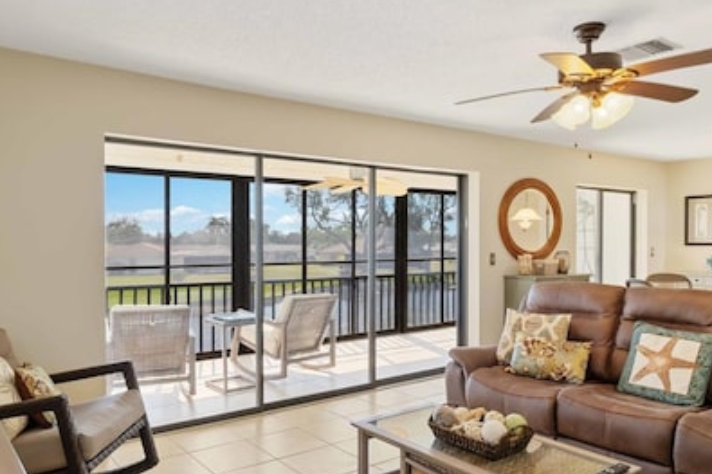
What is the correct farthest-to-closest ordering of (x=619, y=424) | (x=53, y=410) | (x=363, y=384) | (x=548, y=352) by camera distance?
(x=363, y=384)
(x=548, y=352)
(x=619, y=424)
(x=53, y=410)

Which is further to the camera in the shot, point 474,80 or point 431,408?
point 474,80

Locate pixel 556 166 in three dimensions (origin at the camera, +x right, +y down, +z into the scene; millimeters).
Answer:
(2340, -819, 6723)

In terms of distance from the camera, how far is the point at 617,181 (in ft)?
24.9

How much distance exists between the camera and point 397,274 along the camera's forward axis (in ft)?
23.0

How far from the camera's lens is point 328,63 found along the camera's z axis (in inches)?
141

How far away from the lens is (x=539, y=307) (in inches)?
160

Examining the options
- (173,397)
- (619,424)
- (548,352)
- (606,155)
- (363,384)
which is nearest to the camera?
(619,424)

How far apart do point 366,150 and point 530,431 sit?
10.2 feet

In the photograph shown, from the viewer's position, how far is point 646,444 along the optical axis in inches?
109

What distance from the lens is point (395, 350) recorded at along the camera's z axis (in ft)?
20.4

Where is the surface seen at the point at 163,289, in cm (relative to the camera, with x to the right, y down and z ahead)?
(-162, 44, 444)

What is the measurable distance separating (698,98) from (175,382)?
483 centimetres

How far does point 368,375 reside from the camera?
17.0 ft

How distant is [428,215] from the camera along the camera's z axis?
6.38 m

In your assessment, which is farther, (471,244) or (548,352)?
(471,244)

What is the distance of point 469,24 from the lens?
3014 millimetres

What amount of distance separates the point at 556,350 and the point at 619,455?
2.56 ft

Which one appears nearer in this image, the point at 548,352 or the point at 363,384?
the point at 548,352

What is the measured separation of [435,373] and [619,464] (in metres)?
3.39

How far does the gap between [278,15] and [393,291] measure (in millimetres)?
4578

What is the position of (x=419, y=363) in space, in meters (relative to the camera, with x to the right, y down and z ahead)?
(0.66, 1.35, 5.85)

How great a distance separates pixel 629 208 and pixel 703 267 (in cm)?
132
